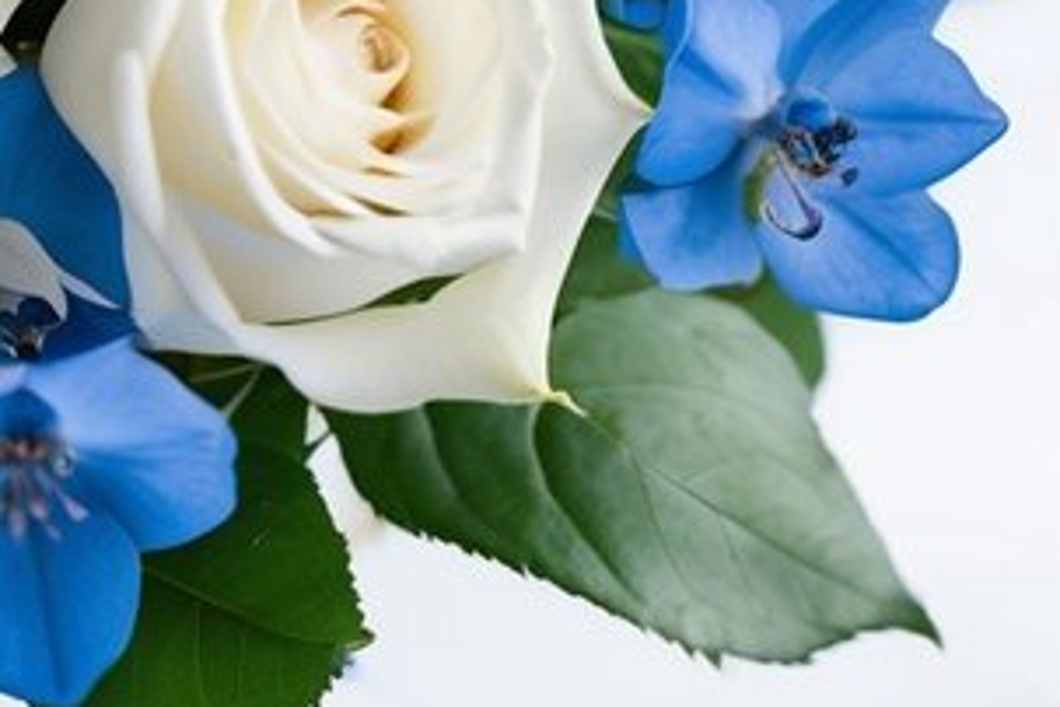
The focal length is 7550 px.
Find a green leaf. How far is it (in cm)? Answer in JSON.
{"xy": [652, 484], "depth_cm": 94.9}
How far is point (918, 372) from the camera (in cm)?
127.3
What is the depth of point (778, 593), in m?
0.949
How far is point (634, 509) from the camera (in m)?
0.947
